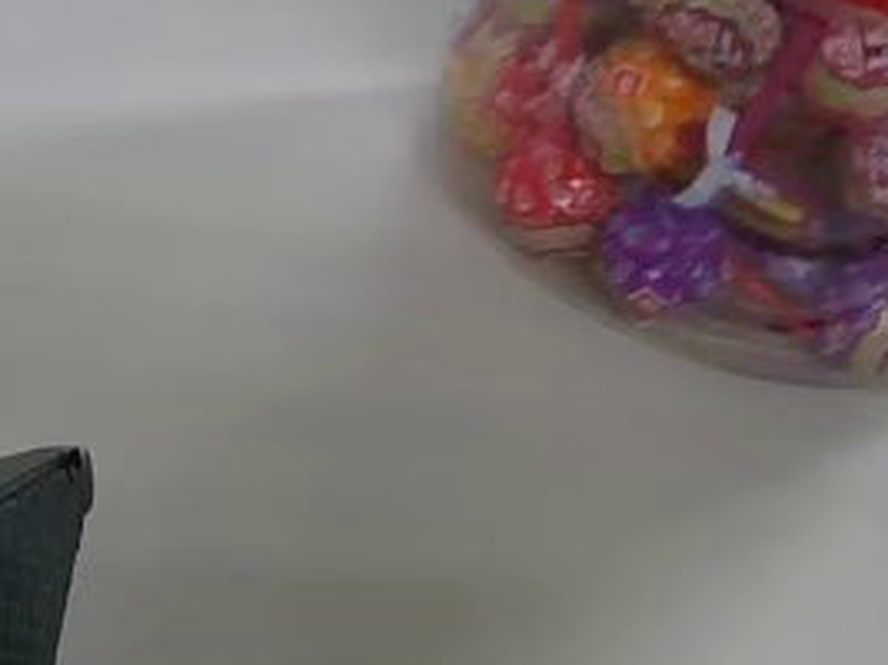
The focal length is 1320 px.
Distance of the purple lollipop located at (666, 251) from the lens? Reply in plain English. 24.3 cm or so.
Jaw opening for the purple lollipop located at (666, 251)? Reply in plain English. I'd say 2.3 cm.
